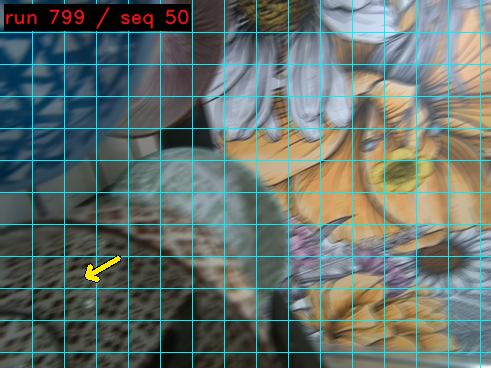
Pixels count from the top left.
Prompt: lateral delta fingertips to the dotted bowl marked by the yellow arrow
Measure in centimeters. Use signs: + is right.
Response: -7.3

